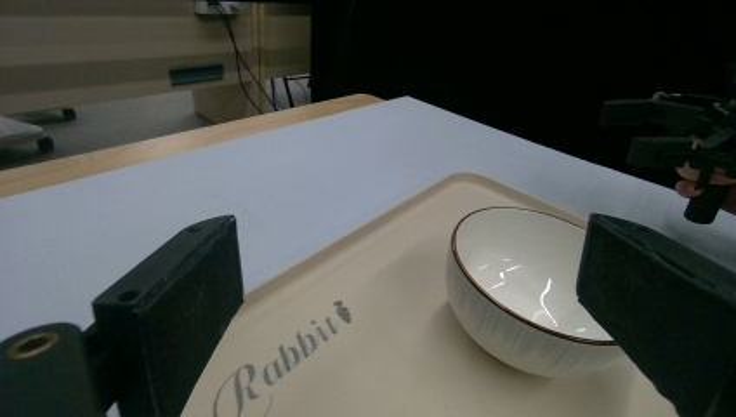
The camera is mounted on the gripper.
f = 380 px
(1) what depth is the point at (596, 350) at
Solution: Roughly 17.4 centimetres from the viewpoint.
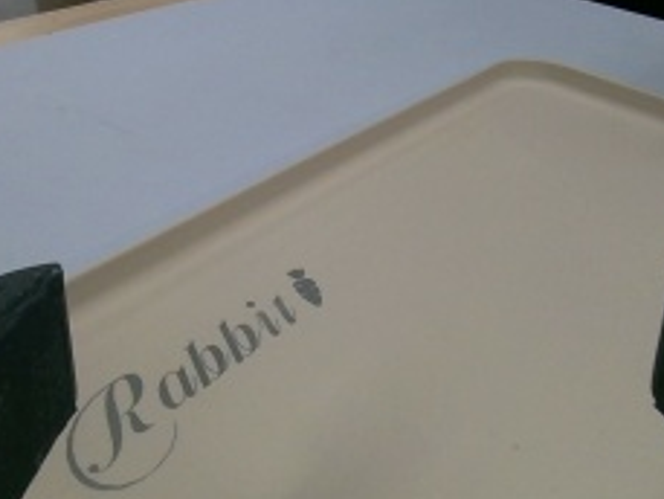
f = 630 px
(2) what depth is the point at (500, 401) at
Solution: Roughly 19.1 centimetres from the viewpoint.
